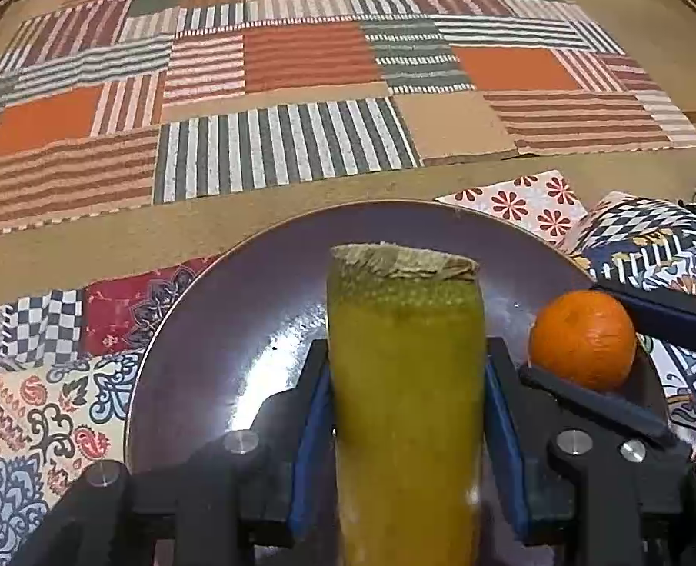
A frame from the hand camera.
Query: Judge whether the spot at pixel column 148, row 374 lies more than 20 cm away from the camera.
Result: No
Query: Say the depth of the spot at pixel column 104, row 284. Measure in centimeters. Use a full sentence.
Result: The distance from the camera to the spot at pixel column 104, row 284 is 41.1 cm.
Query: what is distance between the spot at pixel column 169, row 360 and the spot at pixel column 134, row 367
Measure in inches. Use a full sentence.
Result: The direct distance between the spot at pixel column 169, row 360 and the spot at pixel column 134, row 367 works out to 1.4 in.
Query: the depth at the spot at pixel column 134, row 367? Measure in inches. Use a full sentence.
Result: The spot at pixel column 134, row 367 lies at roughly 7.3 in from the camera.
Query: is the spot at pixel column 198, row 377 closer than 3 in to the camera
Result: No
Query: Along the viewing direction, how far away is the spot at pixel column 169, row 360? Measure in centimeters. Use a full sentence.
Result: Measured from the camera, the spot at pixel column 169, row 360 is 16.2 cm away.
